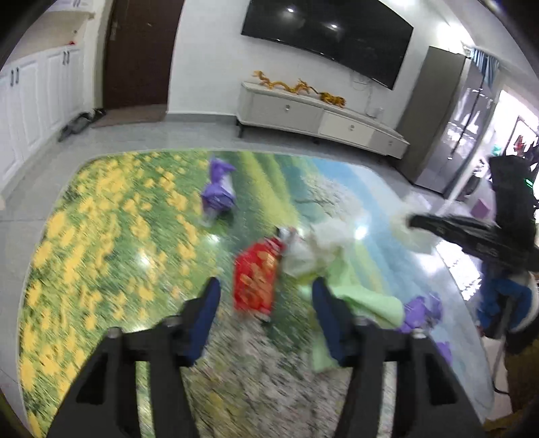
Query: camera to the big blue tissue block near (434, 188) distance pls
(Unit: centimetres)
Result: Not in frame.
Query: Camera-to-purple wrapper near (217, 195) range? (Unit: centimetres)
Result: 19.4cm.
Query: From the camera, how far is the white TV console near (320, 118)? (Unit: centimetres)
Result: 147.5cm.
